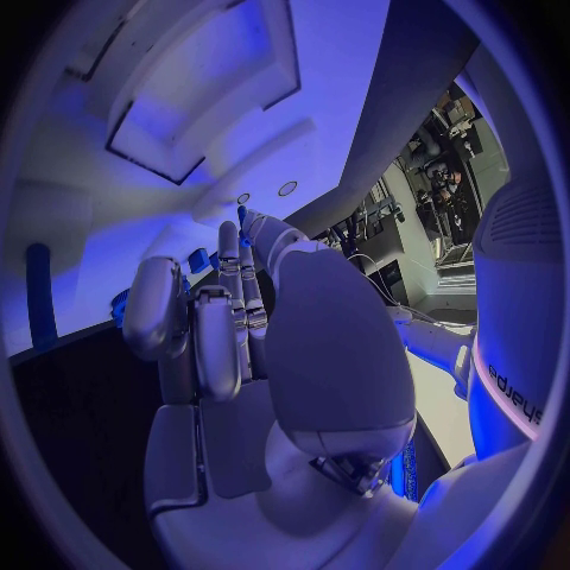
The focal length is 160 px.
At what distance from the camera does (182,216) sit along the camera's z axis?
11.2cm

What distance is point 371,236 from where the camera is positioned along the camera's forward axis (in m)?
1.307

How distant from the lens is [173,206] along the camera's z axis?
0.096m

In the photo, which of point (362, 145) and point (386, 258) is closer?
point (362, 145)

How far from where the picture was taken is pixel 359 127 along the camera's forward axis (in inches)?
4.66

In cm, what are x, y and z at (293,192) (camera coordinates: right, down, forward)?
(1.6, -8.8, 18.1)

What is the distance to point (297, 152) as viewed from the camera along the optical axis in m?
0.110

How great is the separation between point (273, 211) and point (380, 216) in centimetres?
149.4

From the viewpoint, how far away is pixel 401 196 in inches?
86.85

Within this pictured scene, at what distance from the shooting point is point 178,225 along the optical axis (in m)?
0.117

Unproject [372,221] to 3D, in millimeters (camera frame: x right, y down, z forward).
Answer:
(842, -463, 1289)

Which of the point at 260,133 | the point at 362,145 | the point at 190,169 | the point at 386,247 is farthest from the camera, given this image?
the point at 386,247

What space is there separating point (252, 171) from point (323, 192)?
0.170 m

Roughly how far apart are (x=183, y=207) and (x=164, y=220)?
0.059 feet

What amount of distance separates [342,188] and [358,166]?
0.061 m

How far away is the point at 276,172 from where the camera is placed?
0.122m

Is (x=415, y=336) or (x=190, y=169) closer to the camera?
(x=190, y=169)

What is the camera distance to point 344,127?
111mm

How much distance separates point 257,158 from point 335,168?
0.127 m

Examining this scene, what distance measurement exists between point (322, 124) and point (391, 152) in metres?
0.203

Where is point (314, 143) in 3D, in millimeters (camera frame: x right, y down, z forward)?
(28, -94, 112)

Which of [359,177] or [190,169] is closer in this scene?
[190,169]

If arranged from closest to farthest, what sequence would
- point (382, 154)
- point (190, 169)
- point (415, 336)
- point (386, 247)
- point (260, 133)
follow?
1. point (190, 169)
2. point (260, 133)
3. point (382, 154)
4. point (415, 336)
5. point (386, 247)
